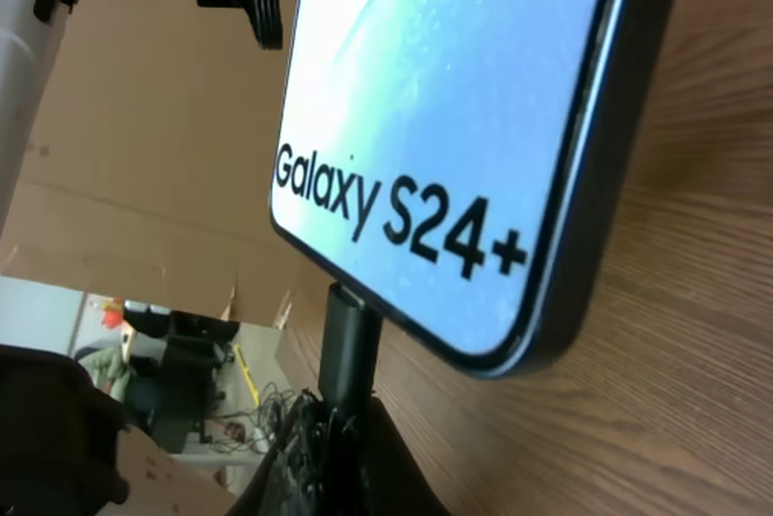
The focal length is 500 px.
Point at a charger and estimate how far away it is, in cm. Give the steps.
Position in the image: (349, 342)
Opposite edges: (340, 418), (356, 297)
Span in pixels = sqrt((356 - 340)**2 + (418 - 297)**2) = 122 px
Real span ~ 2.0 cm
Distance = focal length * real span / span in pixels = 500 * 2.0 / 122 = 8.2 cm
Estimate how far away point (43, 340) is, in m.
3.13
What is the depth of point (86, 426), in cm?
25.0
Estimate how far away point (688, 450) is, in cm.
31.2
